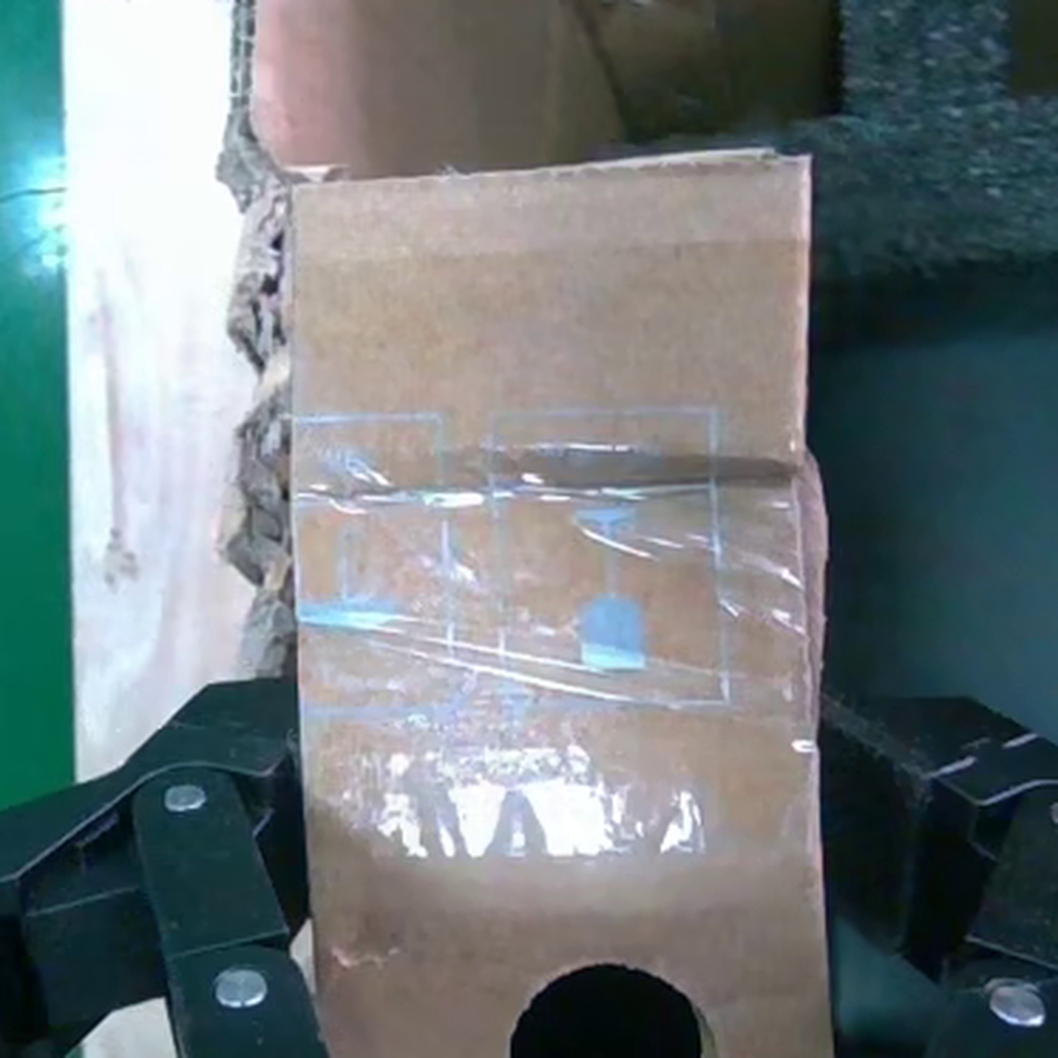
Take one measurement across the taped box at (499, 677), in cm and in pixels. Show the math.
Physical size ≈ 5.6 cm
Opposite edges: (297, 682), (824, 669)
Apparent size = √((824 - 297)² + (682 - 669)²) = 527 px
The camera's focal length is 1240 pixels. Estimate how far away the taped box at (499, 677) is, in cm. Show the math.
Distance from the camera = focal length × physical size / apparent size = 1240 × 5.6 / 527 = 13.2 cm
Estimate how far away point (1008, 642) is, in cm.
39.7
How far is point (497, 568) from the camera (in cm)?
13.1
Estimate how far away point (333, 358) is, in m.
0.132
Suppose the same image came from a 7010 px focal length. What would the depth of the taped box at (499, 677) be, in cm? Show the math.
Distance from the camera = focal length × physical size / apparent size = 7010 × 5.6 / 527 = 74.5 cm
